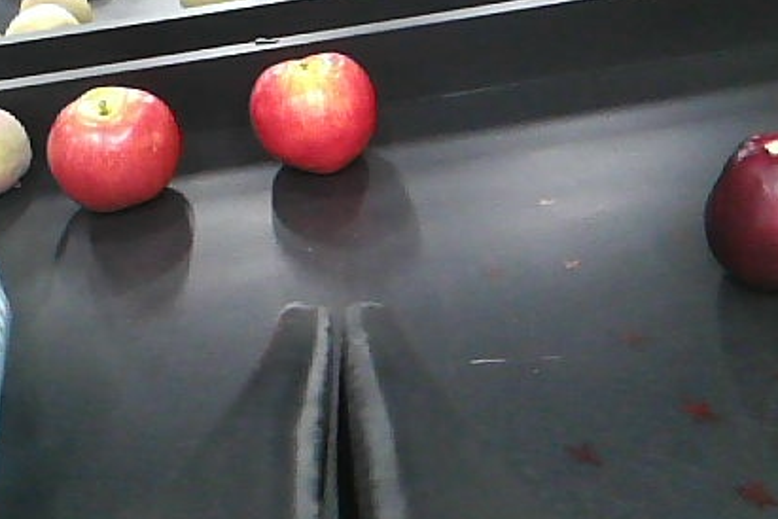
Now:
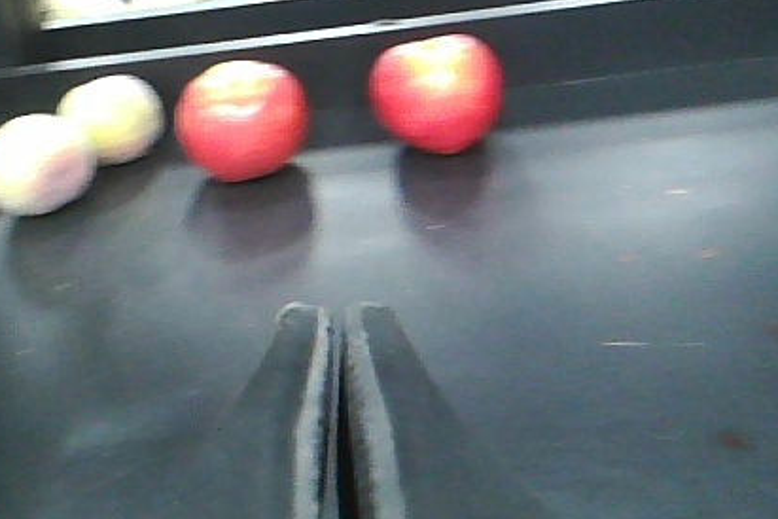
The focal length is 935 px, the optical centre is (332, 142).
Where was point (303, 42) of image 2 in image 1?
[182, 63]
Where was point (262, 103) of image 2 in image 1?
[132, 130]
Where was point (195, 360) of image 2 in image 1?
[56, 404]
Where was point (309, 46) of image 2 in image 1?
[188, 67]
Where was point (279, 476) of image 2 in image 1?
on the gripper
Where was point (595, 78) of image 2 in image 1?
[474, 90]
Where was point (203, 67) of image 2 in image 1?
[77, 93]
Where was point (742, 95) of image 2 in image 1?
[613, 103]
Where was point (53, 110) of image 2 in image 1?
out of view
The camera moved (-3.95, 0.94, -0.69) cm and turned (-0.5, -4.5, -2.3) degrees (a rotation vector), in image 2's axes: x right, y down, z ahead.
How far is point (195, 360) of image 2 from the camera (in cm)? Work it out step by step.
Match in image 1: (56, 404)
Lens distortion: small
With the camera's turn undone = (56, 404) rotated by (0.5, 4.5, 2.3) degrees = (125, 380)
Shift in x = 125 − 195 = -70 px
Pixels from centre = 125 − 332 = -207 px
Depth = (focal length × move right − pixels from centre × move ahead) / shift = (935 × (-3.95) − (-207) × (-0.69)) / (-70) = (-3693.25 − 142.83) / (-70) = -3836.08 / (-70) = 54.8 cm
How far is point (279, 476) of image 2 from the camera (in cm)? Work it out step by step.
Match in image 1: it moves with the camera, so can't triangulate
Estimated depth ≈ 7.8 cm
